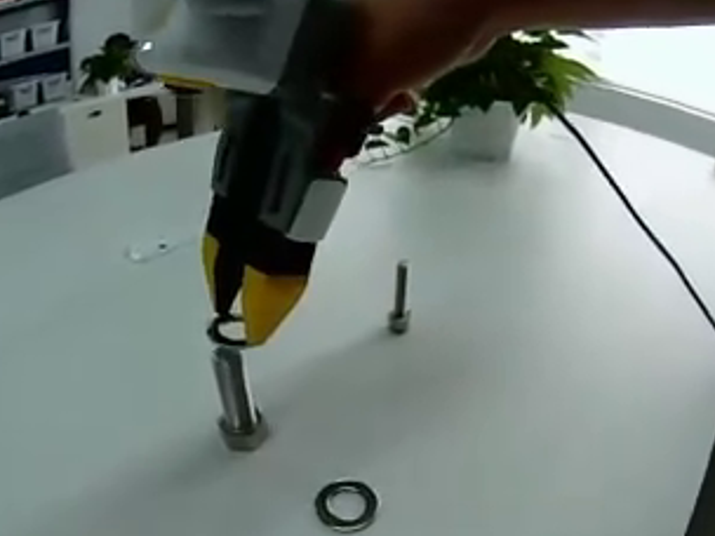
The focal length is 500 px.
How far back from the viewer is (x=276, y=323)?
245 millimetres

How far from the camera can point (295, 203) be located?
0.216 meters

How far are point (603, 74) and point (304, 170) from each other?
264.4cm

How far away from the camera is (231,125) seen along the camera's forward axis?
254 mm

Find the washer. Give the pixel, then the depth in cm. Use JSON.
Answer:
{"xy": [231, 327], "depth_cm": 27.0}

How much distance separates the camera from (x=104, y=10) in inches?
138.65

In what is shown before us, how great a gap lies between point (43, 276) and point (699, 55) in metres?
2.676

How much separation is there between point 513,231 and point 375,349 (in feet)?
1.091

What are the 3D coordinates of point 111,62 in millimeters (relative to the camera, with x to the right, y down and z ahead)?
(-1383, -1208, 2397)

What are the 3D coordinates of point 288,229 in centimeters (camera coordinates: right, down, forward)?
(-3.1, -1.8, 22.1)

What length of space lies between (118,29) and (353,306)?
448.4cm

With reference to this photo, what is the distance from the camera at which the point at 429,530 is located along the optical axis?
0.765 feet

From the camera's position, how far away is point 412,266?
0.519 m

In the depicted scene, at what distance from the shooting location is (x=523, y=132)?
4.507 feet

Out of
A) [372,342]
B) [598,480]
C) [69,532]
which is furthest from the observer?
[372,342]

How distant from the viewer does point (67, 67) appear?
3389mm

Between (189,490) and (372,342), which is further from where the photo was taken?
(372,342)

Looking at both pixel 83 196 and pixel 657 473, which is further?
pixel 83 196
